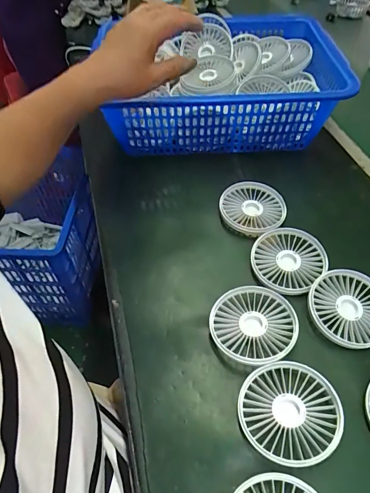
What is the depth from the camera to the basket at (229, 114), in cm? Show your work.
Edge pixels: (127, 153), (316, 21)
Real size parallel to the image plane ≈ 37.3 cm
Size in pixels = √((316 - 127)² + (153 - 21)²) = 231 px
Focal length ≈ 340 px
Distance from the camera = focal length × real size / size in pixels = 340 × 37.3 / 231 = 54.9 cm
